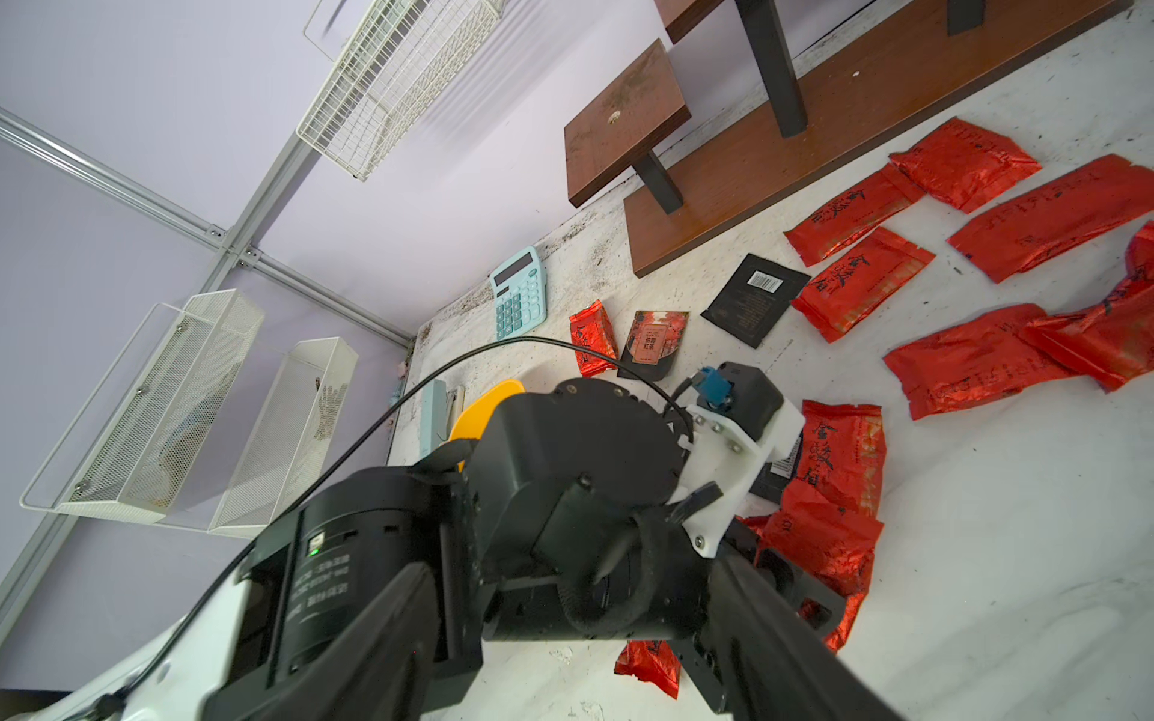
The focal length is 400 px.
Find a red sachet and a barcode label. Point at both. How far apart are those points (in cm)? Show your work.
Red sachet: at (883, 261), depth ≈ 36.3 cm
Barcode label: at (763, 281), depth ≈ 44.1 cm
Difference across the image ≈ 7.1 cm
Depth difference = 44.1 - 36.3 = 7.8 cm
Distance = √(difference across the image² + depth difference²) = √(7.1² + 7.8²) = 10.5 cm
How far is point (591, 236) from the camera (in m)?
0.690
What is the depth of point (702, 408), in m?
0.222
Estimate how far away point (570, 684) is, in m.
0.402
